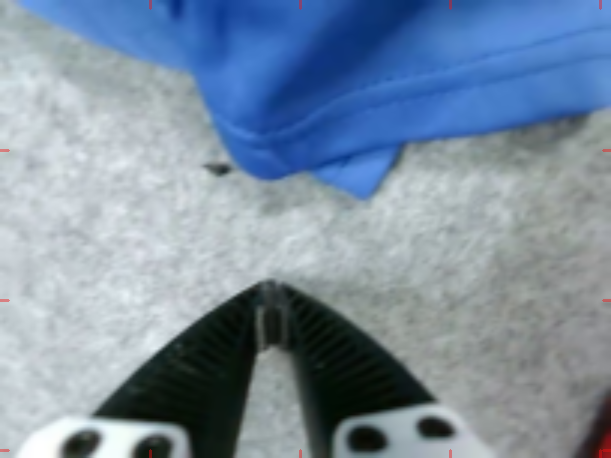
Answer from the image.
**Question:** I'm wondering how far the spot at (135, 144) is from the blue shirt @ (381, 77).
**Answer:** 2.6 inches

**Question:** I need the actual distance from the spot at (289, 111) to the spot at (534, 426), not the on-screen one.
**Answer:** 4.6 inches

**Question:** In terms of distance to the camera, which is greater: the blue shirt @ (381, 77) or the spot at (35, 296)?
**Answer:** The spot at (35, 296)

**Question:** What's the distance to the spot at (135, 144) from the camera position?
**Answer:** 4.6 inches

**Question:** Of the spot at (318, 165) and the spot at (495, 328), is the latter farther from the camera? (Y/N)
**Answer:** Y

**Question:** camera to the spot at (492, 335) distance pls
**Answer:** 4.8 inches

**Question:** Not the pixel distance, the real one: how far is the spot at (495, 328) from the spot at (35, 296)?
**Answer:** 5.2 inches

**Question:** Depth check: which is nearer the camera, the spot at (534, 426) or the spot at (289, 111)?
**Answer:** The spot at (289, 111)

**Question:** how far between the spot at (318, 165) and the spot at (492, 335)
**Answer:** 2.8 inches

